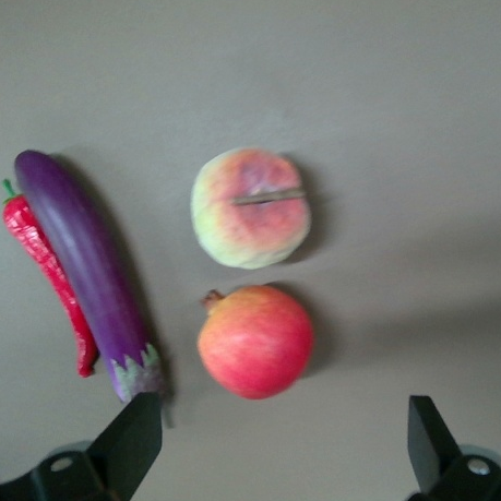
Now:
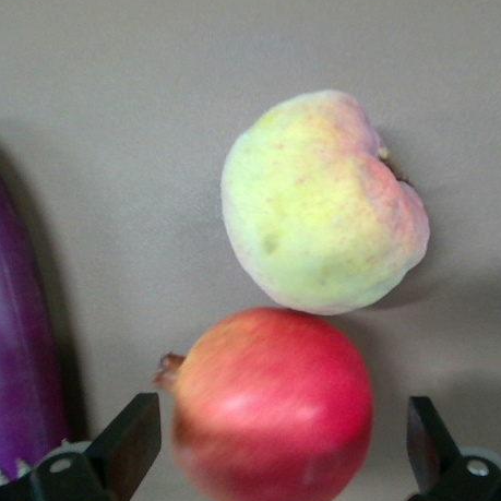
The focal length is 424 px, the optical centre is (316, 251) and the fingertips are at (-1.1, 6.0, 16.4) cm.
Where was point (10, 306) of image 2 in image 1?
[104, 265]
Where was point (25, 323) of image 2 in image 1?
[115, 275]
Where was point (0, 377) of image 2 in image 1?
[106, 308]
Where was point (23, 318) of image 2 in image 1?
[113, 272]
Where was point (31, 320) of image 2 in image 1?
[118, 273]
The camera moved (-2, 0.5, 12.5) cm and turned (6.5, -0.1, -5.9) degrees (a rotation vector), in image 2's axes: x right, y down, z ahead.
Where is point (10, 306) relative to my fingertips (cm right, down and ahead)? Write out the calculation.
In image 1: (104, 265)
Lens distortion: small
Corrected for the turn = (104, 265) rotated by (-6.5, 0.1, 5.9) degrees = (101, 291)
Shift in x = 101 - 10 = 91 px
Pixels from centre = 101 - 316 = -215 px
Depth = (focal length * move right - pixels from centre * move ahead) / shift = (424 * (-2) - (-215) * 12.5) / 91 = (-848 - (-2687.5)) / 91 = 1839.5 / 91 = 20.2 cm
Right of the camera ≈ -14.8 cm
Down from the camera ≈ 2.6 cm
From the fingertips = (right, down, depth) - fingertips = (-14.8, 2.6, 20.2) - (-1.1, 6.0, 16.4) = (-13.7, -3.4, 3.8) cm
Between the fingers? no
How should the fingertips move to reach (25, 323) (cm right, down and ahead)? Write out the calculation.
In image 1: (115, 275)
Lens distortion: small
Corrected for the turn = (115, 275) rotated by (-6.5, 0.1, 5.9) degrees = (110, 303)
Shift in x = 110 - 25 = 85 px
Pixels from centre = 110 - 316 = -206 px
Depth = (focal length * move right - pixels from centre * move ahead) / shift = (424 * (-2) - (-206) * 12.5) / 85 = (-848 - (-2575)) / 85 = 1727 / 85 = 20.3 cm
Right of the camera ≈ -14.1 cm
Down from the camera ≈ 3.5 cm
From the fingertips = (right, down, depth) - fingertips = (-14.1, 3.5, 20.3) - (-1.1, 6.0, 16.4) = (-13.0, -2.5, 3.9) cm
Between the fingers? no
